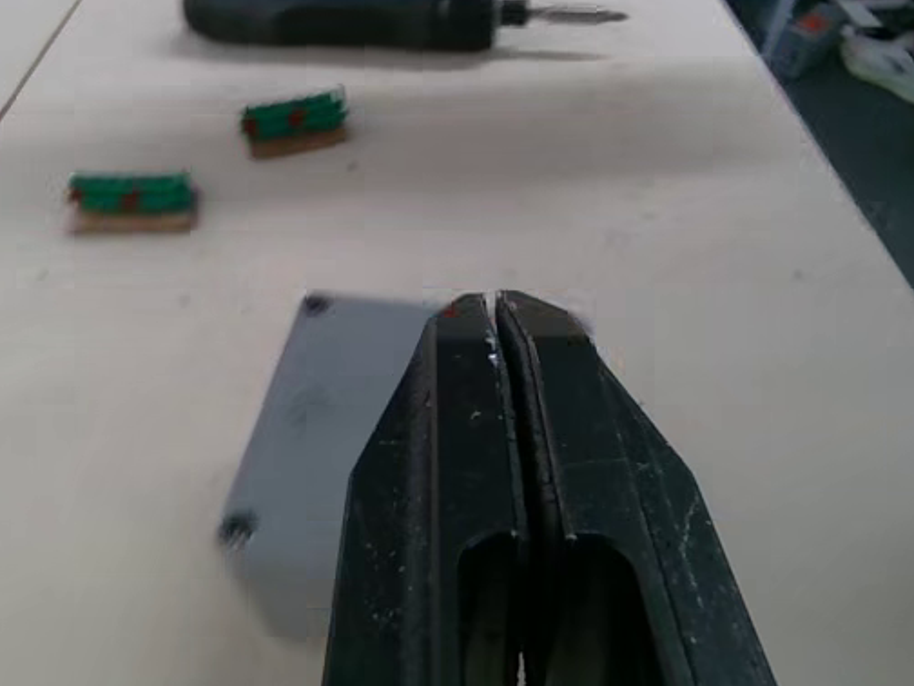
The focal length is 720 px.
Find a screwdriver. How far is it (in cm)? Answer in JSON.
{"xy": [399, 9], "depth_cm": 36.6}
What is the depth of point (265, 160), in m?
0.320
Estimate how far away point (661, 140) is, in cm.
32.9
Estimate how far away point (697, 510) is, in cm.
6.1
